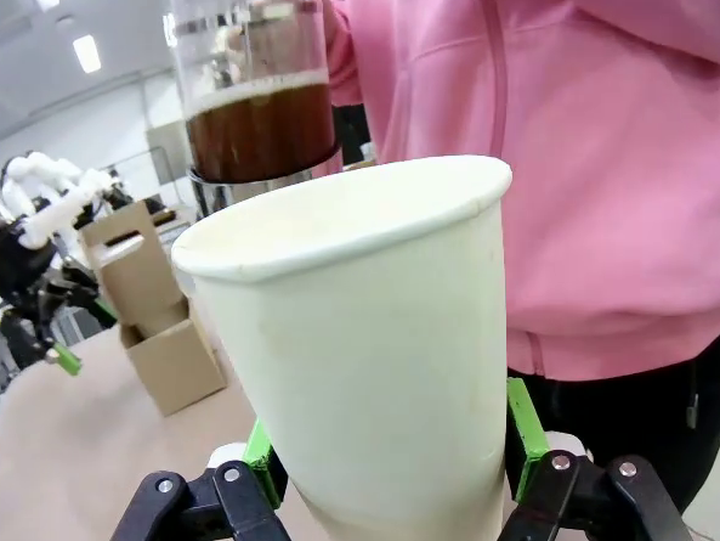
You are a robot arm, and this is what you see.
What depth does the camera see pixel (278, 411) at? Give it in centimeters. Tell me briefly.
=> The depth of pixel (278, 411) is 8.5 centimeters.
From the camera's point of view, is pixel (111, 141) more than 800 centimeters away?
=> No.
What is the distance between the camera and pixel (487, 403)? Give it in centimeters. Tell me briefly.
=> The camera sees pixel (487, 403) at a depth of 9.0 centimeters.
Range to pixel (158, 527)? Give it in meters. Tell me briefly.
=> Pixel (158, 527) appears at a camera distance of 0.077 meters.
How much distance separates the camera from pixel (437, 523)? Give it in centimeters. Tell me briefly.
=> The camera sees pixel (437, 523) at a depth of 9.7 centimeters.
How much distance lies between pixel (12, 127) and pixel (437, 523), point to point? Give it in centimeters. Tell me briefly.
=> A straight line from pixel (12, 127) to pixel (437, 523) would be 679.3 centimeters long.
